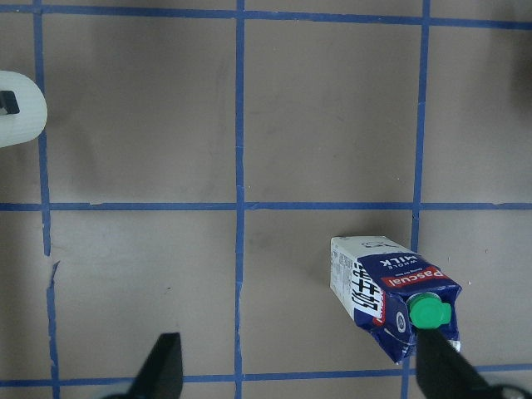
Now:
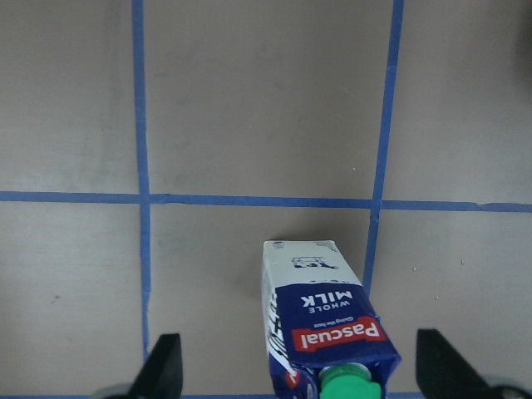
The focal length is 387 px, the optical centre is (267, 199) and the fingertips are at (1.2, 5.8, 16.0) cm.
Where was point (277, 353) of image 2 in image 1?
[362, 306]
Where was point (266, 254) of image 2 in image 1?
[337, 245]
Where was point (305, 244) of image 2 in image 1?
[366, 237]
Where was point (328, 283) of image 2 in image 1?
[396, 252]
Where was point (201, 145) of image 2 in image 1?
[283, 163]
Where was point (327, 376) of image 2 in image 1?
[413, 301]
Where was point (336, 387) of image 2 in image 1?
[421, 306]
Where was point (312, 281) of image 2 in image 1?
[384, 252]
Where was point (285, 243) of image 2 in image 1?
[349, 237]
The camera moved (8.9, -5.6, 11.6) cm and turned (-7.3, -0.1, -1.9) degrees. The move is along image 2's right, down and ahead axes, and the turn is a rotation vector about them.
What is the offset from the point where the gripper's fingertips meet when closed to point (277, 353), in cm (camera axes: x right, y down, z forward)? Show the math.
In image 1: (362, 306)
Lens distortion: small
Without the rotation = (362, 306) rotated by (7.3, 0.1, 1.9) degrees = (357, 257)
Disparity in y = 257 - 353 = -96 px
Pixels from centre = 257 - 199 = 58 px
Depth = (focal length × move down - pixels from centre × move ahead) / disparity = (387 × (-5.6) - 58 × 11.6) / (-96) = (-2167.2 - 672.8) / (-96) = -2840 / (-96) = 29.6 cm
Right of the camera = (x - centre x) × depth / focal length = (277 - 267) × 29.6 / 387 = 0.8 cm
Down from the camera = (y - centre y) × depth / focal length = (353 - 199) × 29.6 / 387 = 11.8 cm
From the fingertips = (right, down, depth) - fingertips = (0.8, 11.8, 29.6) - (1.2, 5.8, 16.0) = (-0.4, 6.0, 13.6) cm
Between the fingers? no
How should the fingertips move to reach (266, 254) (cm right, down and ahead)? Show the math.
In image 1: (337, 245)
Lens distortion: small
Without the rotation = (337, 245) rotated by (7.3, 0.1, 1.9) degrees = (336, 198)
Disparity in x = 336 - 266 = 70 px
Pixels from centre = 336 - 267 = 69 px
Depth = (focal length × move right - pixels from centre × move ahead) / disparity = (387 × 8.9 - 69 × 11.6) / 70 = (3444.3 - 800.4) / 70 = 2643.9 / 70 = 37.8 cm
Right of the camera = (x - centre x) × depth / focal length = (266 - 267) × 37.8 / 387 = -0.1 cm
Down from the camera = (y - centre y) × depth / focal length = (254 - 199) × 37.8 / 387 = 5.4 cm
From the fingertips = (right, down, depth) - fingertips = (-0.1, 5.4, 37.8) - (1.2, 5.8, 16.0) = (-1.3, -0.4, 21.8) cm
Between the fingers? no
